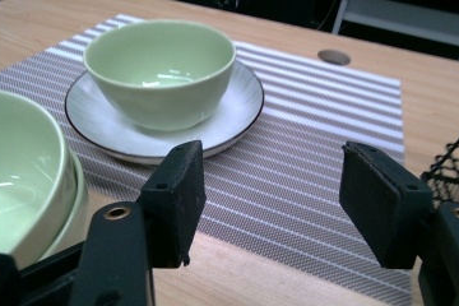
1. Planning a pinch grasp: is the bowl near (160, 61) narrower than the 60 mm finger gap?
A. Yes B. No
B. No
